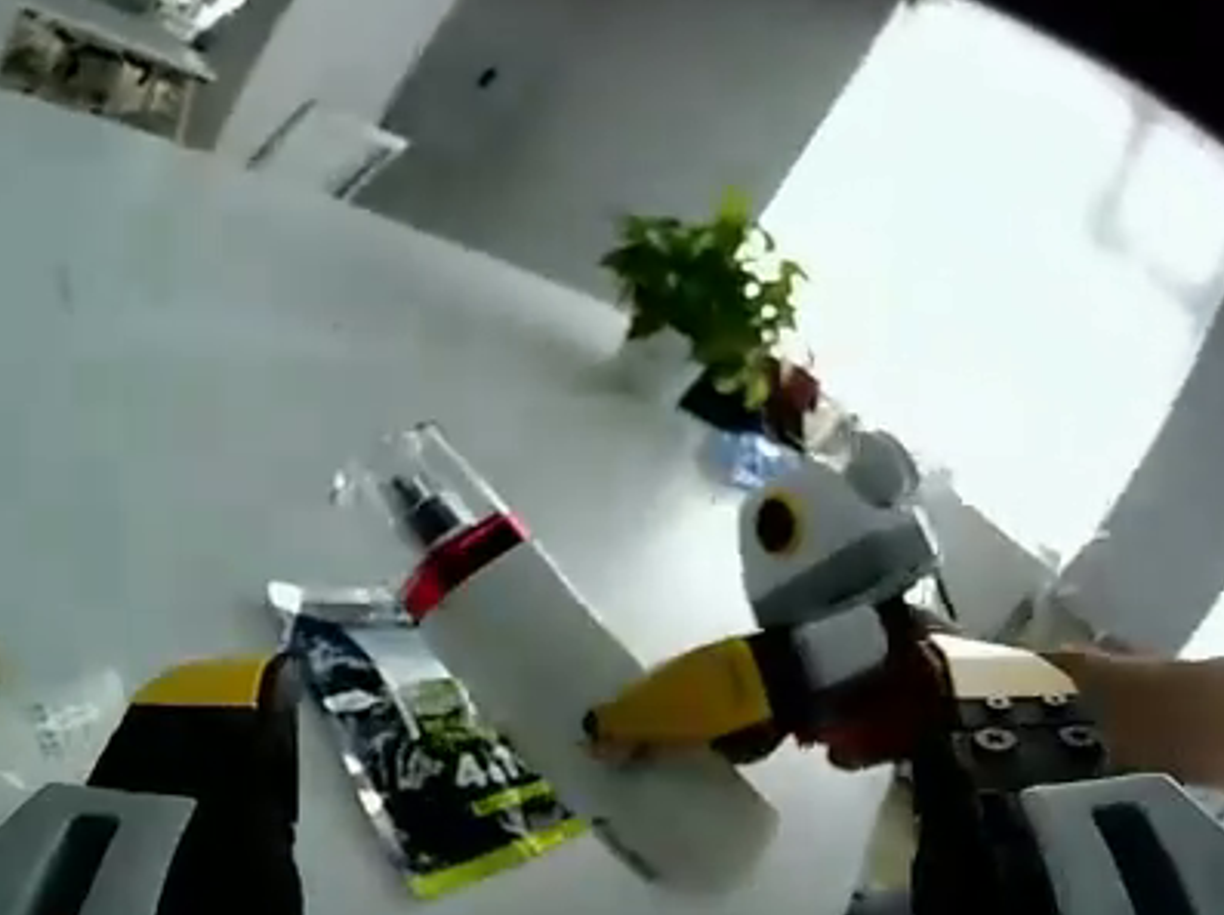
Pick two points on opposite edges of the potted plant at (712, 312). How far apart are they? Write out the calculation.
Real span ≈ 29.7 cm
Endpoints: (692, 223), (732, 397)
Span in pixels = √((732 − 692)² + (397 − 223)²) = 179 px
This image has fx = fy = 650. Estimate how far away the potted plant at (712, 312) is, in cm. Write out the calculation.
Distance from the camera = focal length × real span / span in pixels = 650 × 29.7 / 179 = 107.8 cm
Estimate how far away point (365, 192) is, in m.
3.222
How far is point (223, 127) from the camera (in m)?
2.163
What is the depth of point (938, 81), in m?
2.114
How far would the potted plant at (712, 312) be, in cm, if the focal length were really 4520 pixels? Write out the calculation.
Distance from the camera = focal length × real span / span in pixels = 4520 × 29.7 / 179 = 750.0 cm
